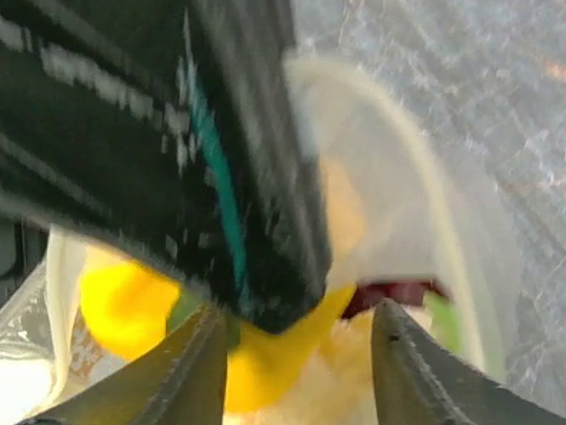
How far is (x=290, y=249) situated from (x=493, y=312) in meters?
0.272

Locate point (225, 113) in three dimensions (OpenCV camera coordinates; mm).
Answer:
(-7, -11, 72)

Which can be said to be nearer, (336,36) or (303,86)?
(303,86)

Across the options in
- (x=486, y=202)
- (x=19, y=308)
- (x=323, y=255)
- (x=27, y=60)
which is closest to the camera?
(x=27, y=60)

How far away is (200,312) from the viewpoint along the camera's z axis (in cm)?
13.1

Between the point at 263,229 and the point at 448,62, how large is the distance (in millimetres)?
358

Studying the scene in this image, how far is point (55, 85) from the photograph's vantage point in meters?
0.072

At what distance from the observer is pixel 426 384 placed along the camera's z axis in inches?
3.54

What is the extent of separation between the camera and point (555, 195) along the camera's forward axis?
358mm

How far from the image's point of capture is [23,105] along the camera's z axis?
0.074m

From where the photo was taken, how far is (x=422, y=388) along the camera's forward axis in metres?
0.088

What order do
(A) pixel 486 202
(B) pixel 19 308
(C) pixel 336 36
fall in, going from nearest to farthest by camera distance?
(B) pixel 19 308 < (A) pixel 486 202 < (C) pixel 336 36

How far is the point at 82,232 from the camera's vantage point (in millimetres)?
85

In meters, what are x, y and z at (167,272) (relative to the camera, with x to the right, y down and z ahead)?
(-0.016, 0.009, 0.088)

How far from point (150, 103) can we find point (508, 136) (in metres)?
0.344

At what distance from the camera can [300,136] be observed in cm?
8.2

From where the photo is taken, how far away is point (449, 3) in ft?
1.412

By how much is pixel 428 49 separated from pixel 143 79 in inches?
14.61

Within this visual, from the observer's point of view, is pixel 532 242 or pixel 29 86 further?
pixel 532 242

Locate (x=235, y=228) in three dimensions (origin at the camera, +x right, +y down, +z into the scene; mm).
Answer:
(-6, 2, 82)

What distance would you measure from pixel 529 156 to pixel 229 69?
34.1cm

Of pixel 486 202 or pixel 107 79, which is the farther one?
pixel 486 202
